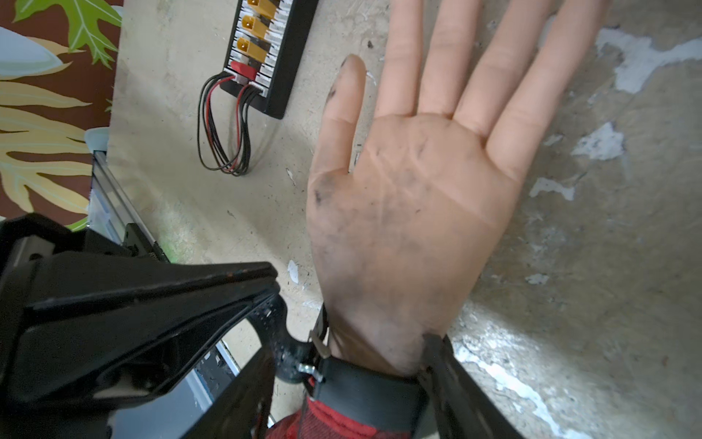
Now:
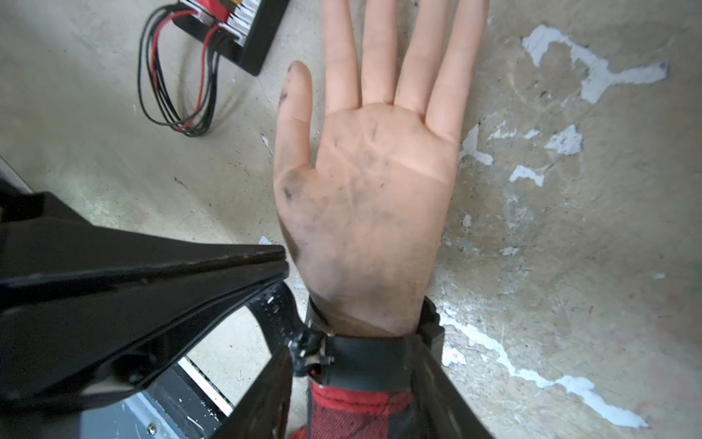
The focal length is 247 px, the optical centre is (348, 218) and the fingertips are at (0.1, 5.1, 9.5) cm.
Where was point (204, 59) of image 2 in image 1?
[237, 112]
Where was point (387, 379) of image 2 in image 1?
[378, 414]
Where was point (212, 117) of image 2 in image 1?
[249, 159]
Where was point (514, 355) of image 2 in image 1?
[556, 409]
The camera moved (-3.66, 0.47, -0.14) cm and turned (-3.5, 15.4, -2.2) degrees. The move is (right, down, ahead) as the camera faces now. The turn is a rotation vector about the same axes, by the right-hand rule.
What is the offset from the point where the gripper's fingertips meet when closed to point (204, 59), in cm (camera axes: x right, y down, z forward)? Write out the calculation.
Same point in image 1: (237, 112)
Lens distortion: small
With the camera's turn undone = (237, 112) rotated by (3.5, -15.4, 2.2) degrees = (144, 65)
Disparity in x = 144 − 204 = -60 px
Pixels from centre = 144 − 348 = -204 px
Depth = (focal length × move right − pixels from centre × move ahead) ÷ disparity = (247 × (-3.66) − (-204) × (-0.14)) ÷ (-60) = (-904.02 − 28.56) ÷ (-60) = -932.58 ÷ (-60) = 15.5 cm
Right of the camera ≈ -9.1 cm
Down from the camera ≈ -9.3 cm
From the fingertips = (right, down, depth) − fingertips = (-9.1, -9.3, 15.5) − (0.1, 5.1, 9.5) = (-9.2, -14.4, 6.0) cm
If I closed now, would that point be between the fingertips? no
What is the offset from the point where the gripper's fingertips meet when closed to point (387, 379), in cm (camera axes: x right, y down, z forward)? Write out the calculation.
Same point in image 1: (378, 414)
Lens distortion: small
With the camera's turn undone = (378, 414) rotated by (3.5, -15.4, 2.2) degrees = (304, 392)
Disparity in x = 304 − 387 = -83 px
Pixels from centre = 304 − 348 = -44 px
Depth = (focal length × move right − pixels from centre × move ahead) ÷ disparity = (247 × (-3.66) − (-44) × (-0.14)) ÷ (-83) = (-904.02 − 6.16) ÷ (-83) = -910.18 ÷ (-83) = 11.0 cm
Right of the camera ≈ 1.7 cm
Down from the camera ≈ 6.7 cm
From the fingertips = (right, down, depth) − fingertips = (1.7, 6.7, 11.0) − (0.1, 5.1, 9.5) = (1.6, 1.6, 1.5) cm
If I closed now, would that point be between the fingertips? no
